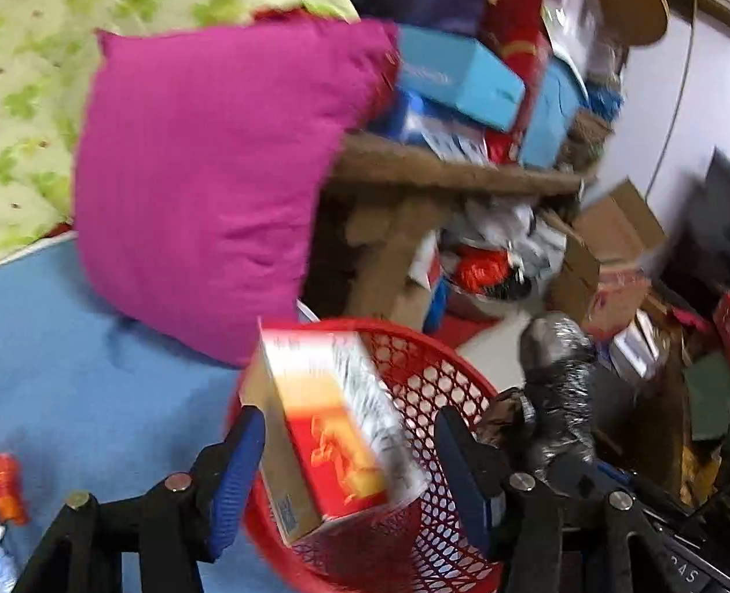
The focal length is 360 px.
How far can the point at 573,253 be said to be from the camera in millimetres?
1315

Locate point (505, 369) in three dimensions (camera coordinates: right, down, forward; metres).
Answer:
(0.509, 0.257, 1.195)

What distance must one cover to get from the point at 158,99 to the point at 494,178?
1.866ft

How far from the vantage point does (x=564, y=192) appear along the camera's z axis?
45.41 inches

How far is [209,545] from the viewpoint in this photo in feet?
0.20

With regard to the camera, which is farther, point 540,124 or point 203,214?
point 540,124

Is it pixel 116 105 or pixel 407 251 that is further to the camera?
pixel 407 251

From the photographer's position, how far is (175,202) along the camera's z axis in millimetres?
267

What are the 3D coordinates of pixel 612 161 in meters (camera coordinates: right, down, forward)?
(1.462, -0.821, 1.611)

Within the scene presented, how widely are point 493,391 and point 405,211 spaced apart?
319 millimetres

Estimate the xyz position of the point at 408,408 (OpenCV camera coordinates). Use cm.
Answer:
(4.5, 11.3, 34.5)

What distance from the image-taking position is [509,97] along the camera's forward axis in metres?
0.52

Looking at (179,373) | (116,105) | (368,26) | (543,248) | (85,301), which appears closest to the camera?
(368,26)

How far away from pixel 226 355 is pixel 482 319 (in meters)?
1.12

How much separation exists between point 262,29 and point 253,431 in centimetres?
31.0

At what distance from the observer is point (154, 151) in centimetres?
25.8

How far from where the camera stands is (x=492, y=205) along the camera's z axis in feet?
3.49

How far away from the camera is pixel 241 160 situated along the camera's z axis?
0.25 metres

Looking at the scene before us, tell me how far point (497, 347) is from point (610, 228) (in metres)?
0.96

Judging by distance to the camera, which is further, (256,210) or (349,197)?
(349,197)

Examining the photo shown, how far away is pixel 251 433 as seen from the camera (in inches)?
4.03

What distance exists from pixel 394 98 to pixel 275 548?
53.2 centimetres

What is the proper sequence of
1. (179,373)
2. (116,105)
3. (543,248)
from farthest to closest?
(543,248) → (179,373) → (116,105)
